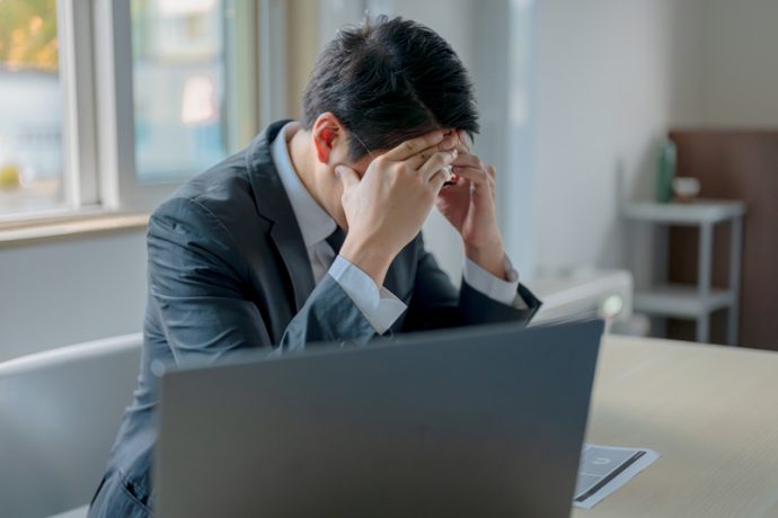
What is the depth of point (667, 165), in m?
4.48
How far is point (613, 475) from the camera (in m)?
1.75
